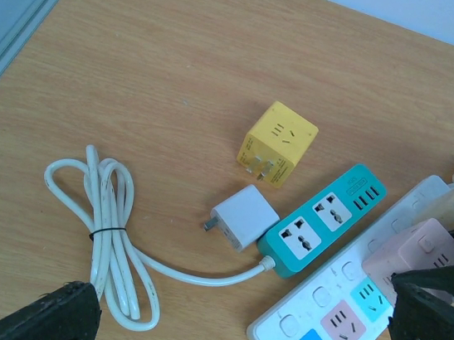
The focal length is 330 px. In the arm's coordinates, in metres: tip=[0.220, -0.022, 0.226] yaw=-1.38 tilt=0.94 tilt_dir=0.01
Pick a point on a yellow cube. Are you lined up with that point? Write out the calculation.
Yellow cube: pixel (275, 143)
Spot straight below the gripper: (183, 332)
Error right in the image ≈ 0.071 m
Error up in the image ≈ 0.173 m
Image right, in the arm's axes = (cos(yaw), sin(yaw)) = (cos(-1.38), sin(-1.38)) = (0.190, -0.982)
Image up, in the arm's axes = (-sin(yaw), cos(yaw)) = (0.982, 0.190)
Move = error right * image right + error up * image up = 0.071 * (0.190, -0.982) + 0.173 * (0.982, 0.190) = (0.183, -0.037) m
New position = tip + move = (0.220, -0.022) + (0.183, -0.037) = (0.403, -0.059) m
Length of the move = sqrt(0.183^2 + (-0.037)^2) = 0.187 m
Lined up (within 0.02 m)? 0.187 >= 0.02, so no
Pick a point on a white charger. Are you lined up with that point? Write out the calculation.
White charger: pixel (244, 217)
Spot straight below the gripper: (183, 332)
Error right in the image ≈ 0.047 m
Error up in the image ≈ 0.103 m
Image right, in the arm's axes = (cos(yaw), sin(yaw)) = (cos(-1.38), sin(-1.38)) = (0.190, -0.982)
Image up, in the arm's axes = (-sin(yaw), cos(yaw)) = (0.982, 0.190)
Move = error right * image right + error up * image up = 0.047 * (0.190, -0.982) + 0.103 * (0.982, 0.190) = (0.110, -0.027) m
New position = tip + move = (0.220, -0.022) + (0.110, -0.027) = (0.330, -0.049) m
Length of the move = sqrt(0.110^2 + (-0.027)^2) = 0.113 m
Lined up (within 0.02 m)? 0.113 >= 0.02, so no
